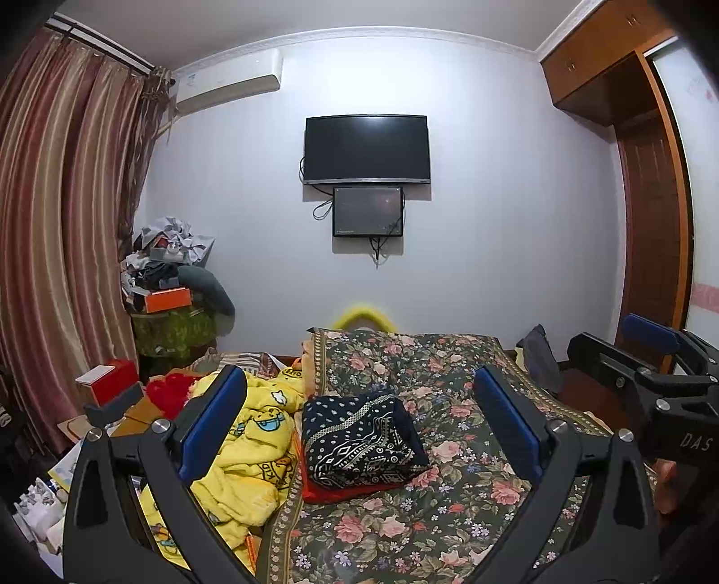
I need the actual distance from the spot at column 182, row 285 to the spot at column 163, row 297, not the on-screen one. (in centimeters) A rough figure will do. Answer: About 15cm.
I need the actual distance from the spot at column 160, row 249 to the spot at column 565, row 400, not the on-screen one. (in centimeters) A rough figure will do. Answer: About 269cm.
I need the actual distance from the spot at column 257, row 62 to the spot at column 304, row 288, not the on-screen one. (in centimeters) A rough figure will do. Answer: About 161cm.
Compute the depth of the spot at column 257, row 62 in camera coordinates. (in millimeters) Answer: About 1286mm.
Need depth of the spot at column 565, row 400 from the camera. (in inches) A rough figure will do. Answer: About 51in.
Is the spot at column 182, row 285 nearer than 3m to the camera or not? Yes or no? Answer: Yes.
